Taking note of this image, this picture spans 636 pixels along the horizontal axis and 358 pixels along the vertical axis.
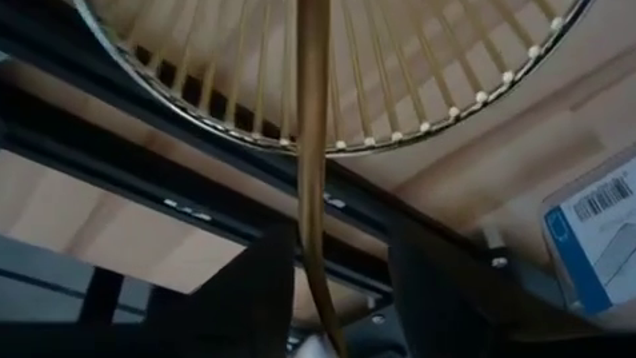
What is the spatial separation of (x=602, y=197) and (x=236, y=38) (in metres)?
0.207

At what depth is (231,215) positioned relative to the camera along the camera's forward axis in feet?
0.806

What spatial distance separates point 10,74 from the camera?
0.180 metres

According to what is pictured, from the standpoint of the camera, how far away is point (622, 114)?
224 millimetres

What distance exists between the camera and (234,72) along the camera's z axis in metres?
0.192

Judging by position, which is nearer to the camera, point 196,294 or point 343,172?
point 196,294

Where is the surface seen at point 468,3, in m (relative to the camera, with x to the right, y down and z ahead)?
(0.061, -0.071, 0.174)

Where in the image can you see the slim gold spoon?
(311, 154)

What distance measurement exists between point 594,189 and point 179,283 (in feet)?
0.946

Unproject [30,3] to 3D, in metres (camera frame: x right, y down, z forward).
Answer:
(-0.103, -0.063, 0.150)

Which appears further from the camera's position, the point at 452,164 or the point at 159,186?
the point at 452,164

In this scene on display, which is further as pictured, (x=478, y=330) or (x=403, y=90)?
(x=403, y=90)

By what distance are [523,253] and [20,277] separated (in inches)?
83.42

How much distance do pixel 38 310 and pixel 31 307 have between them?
0.121 feet

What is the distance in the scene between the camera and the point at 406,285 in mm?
95

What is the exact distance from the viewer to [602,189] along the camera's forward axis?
236 millimetres

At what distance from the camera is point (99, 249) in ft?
0.963

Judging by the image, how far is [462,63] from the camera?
196mm
